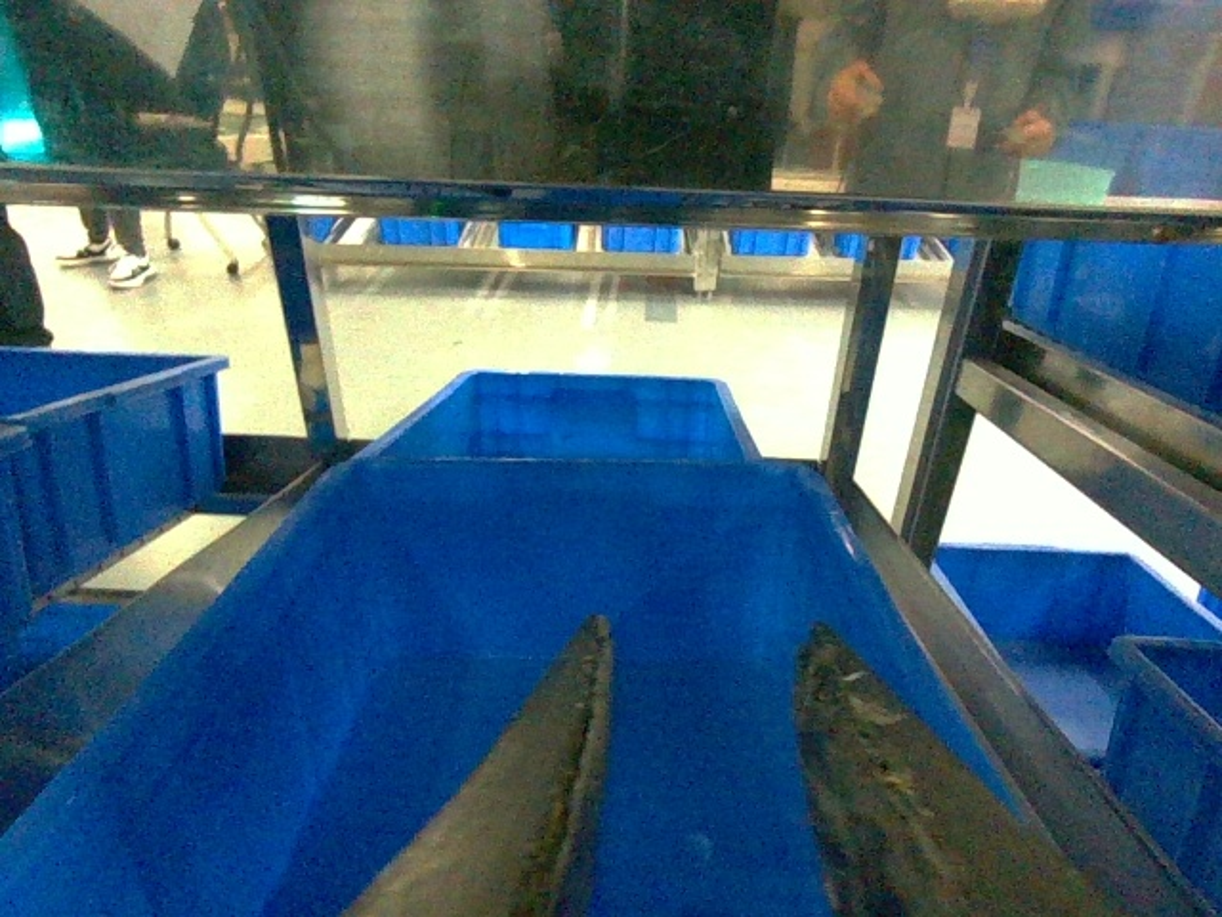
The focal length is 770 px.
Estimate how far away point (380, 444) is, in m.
0.663
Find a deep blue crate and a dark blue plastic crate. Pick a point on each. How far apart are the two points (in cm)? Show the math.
Deep blue crate: at (489, 415), depth ≈ 98.3 cm
Dark blue plastic crate: at (121, 457), depth ≈ 80.7 cm
Gap across the image ≈ 36.3 cm
Depth gap = 98.3 − 80.7 = 17.6 cm
Distance = √(gap across the image² + depth gap²) = √(36.3² + 17.6²) = 40.3 cm
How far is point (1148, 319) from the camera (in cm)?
68.0
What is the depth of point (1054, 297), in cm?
80.2
